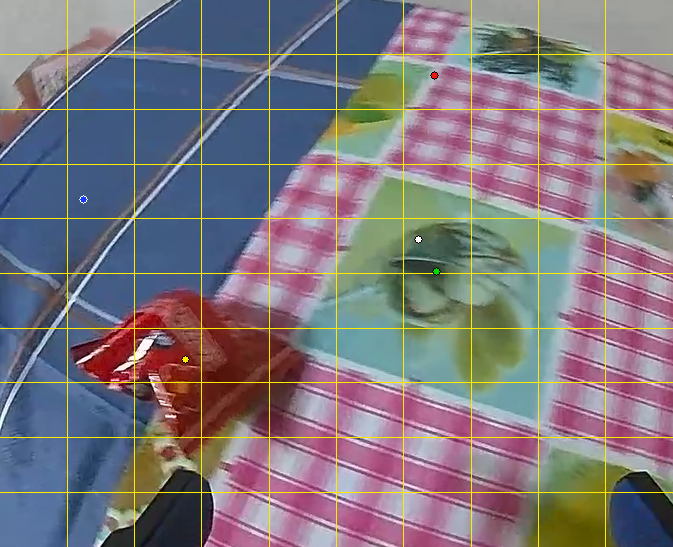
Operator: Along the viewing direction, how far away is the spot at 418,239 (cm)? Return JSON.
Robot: {"answer_cm": 26.5}
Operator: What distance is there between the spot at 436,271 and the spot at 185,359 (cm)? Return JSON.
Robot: {"answer_cm": 13.1}
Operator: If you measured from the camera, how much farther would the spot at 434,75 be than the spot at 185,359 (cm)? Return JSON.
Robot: {"answer_cm": 16.1}
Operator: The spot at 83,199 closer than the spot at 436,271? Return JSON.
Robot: {"answer": false}
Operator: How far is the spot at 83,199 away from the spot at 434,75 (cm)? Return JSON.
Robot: {"answer_cm": 26.4}
